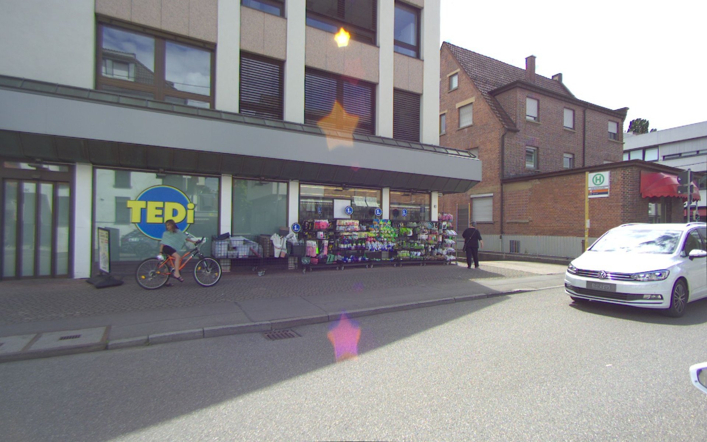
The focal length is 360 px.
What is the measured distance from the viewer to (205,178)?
9.59m

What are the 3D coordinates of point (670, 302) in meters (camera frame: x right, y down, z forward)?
(5.62, 1.36, 6.48)

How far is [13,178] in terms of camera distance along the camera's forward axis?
305 inches

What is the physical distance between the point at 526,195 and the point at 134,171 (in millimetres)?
18662

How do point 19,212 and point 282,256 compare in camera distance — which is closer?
point 19,212

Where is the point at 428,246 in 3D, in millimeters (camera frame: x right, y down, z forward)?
(2555, 769, 12783)

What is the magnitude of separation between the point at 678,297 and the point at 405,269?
616 centimetres

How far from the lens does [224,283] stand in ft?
26.8

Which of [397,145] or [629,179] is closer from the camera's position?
[397,145]

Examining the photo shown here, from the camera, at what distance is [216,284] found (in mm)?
8034

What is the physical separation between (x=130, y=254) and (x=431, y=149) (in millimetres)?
9243

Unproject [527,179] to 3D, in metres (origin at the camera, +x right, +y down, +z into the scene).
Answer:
(9.46, -2.32, 20.03)

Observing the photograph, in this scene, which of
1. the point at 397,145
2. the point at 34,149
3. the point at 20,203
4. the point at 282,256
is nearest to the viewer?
the point at 34,149

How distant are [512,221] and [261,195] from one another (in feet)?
51.8

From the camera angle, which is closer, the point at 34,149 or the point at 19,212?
the point at 34,149

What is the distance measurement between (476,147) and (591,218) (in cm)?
839

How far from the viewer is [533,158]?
23.3 meters

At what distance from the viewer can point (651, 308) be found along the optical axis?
6.82m

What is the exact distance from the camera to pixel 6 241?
771 cm

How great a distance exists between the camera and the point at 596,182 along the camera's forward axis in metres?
13.5

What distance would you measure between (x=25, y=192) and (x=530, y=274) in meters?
13.1

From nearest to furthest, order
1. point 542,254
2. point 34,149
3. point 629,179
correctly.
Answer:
point 34,149 → point 629,179 → point 542,254

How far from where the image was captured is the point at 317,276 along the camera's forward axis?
9.39 meters
